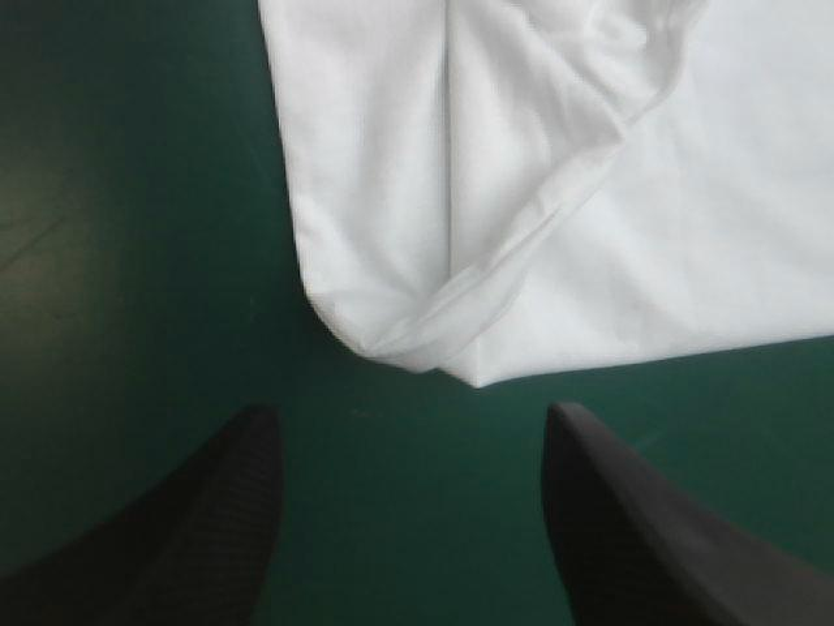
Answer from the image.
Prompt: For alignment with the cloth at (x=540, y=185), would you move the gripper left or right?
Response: Right.

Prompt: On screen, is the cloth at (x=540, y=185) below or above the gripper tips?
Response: Above.

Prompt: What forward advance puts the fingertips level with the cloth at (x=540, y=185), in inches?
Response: Roughly 3.9 inches.

